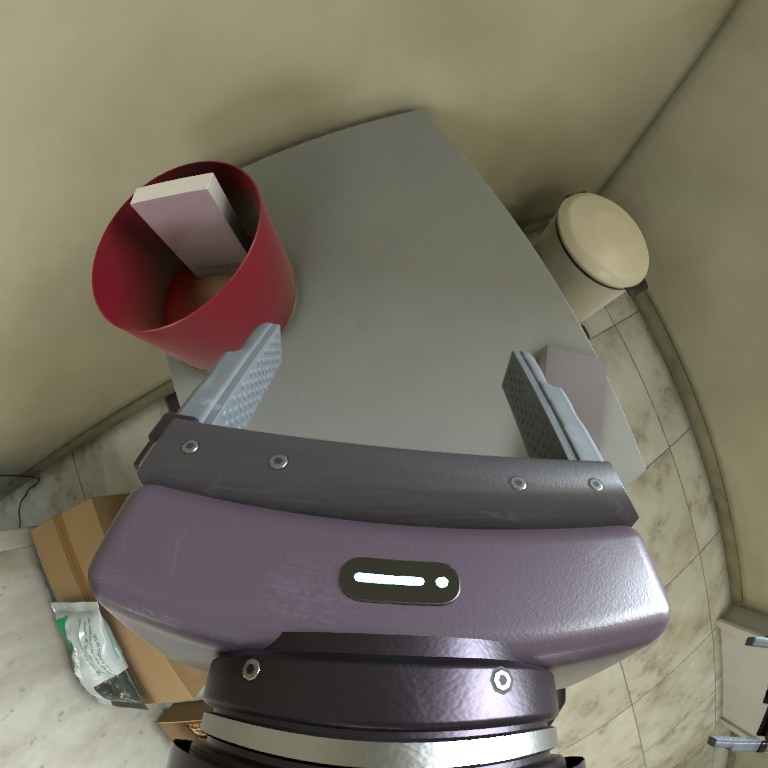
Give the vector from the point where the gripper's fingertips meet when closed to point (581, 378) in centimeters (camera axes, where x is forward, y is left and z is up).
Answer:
(15.9, -19.0, -0.8)

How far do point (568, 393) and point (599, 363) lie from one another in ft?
0.171

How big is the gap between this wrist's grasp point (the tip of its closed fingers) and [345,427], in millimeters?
177

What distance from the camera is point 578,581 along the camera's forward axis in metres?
0.051

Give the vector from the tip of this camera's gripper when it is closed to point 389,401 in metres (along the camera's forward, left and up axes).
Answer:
(0.169, 0.000, -0.029)

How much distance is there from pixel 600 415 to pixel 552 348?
8.4 centimetres

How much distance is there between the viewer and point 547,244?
72.2 cm

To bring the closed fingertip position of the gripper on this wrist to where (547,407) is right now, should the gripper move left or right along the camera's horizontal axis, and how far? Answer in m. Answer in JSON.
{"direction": "right", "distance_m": 0.054}

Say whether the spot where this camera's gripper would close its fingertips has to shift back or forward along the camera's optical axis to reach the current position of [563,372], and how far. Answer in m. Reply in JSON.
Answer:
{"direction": "forward", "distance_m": 0.160}

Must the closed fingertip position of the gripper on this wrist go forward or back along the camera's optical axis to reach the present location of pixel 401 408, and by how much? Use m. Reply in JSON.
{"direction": "forward", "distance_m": 0.168}

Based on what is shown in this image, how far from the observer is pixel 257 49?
24.6cm

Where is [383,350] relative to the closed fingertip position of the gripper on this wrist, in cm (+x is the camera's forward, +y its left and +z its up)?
(17.8, 0.6, 1.8)

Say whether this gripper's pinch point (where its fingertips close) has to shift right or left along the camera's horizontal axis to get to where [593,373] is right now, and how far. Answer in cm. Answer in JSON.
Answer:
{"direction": "right", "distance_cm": 20.6}

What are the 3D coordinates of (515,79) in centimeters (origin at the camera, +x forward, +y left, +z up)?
(40.7, -20.9, 48.5)

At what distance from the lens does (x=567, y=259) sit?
666mm

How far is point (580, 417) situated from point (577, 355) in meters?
0.062

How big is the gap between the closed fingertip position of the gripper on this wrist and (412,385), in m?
0.174

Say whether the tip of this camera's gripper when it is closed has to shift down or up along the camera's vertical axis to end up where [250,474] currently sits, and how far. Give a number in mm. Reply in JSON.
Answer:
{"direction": "down", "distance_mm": 31}

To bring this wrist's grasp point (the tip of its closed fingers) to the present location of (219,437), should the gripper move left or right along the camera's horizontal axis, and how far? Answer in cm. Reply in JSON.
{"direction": "left", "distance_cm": 4.2}

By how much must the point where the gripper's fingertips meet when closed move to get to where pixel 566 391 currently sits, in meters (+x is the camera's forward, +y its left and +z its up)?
(0.156, -0.171, -0.020)
